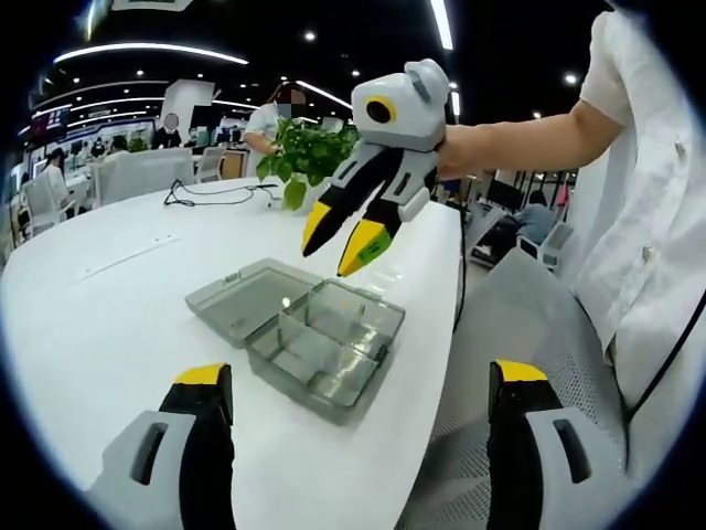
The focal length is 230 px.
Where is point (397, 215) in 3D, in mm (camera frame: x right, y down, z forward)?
(30, -37, 173)

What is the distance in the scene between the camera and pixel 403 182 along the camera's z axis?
0.18 metres

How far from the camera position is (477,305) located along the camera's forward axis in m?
0.36

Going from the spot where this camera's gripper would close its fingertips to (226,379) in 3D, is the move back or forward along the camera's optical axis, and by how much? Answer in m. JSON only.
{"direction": "back", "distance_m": 0.031}

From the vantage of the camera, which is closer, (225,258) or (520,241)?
(225,258)

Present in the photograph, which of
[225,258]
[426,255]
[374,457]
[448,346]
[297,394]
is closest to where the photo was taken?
[374,457]

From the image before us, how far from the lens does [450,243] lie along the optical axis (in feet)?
2.55

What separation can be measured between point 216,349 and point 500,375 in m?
0.26

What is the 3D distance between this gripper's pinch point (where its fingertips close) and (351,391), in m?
0.12

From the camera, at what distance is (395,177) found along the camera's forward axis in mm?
184

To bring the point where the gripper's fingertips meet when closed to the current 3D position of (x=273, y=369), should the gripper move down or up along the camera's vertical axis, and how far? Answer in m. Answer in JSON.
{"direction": "down", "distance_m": 0.032}

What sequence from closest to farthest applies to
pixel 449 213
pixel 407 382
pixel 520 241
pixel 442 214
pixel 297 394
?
pixel 297 394, pixel 407 382, pixel 442 214, pixel 449 213, pixel 520 241

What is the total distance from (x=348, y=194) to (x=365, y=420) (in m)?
0.21

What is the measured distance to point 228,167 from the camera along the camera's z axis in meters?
3.88

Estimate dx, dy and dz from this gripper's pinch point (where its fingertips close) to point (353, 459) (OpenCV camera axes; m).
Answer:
(-0.007, 0.108, 0.030)

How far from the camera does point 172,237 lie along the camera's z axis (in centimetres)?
40.4

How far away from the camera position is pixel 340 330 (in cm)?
29.3

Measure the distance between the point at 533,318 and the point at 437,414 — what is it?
166mm

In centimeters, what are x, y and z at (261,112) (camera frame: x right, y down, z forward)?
(-63.7, -100.8, 121.2)

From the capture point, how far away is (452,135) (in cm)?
19.6

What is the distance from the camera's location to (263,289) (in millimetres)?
299

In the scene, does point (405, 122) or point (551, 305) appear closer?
point (405, 122)

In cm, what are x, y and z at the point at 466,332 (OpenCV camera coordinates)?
(17.2, 11.0, 32.9)

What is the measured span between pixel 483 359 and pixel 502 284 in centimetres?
13.8

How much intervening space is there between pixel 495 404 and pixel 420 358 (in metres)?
0.21

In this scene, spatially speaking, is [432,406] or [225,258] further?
[225,258]

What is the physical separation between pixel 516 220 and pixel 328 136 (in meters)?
2.44
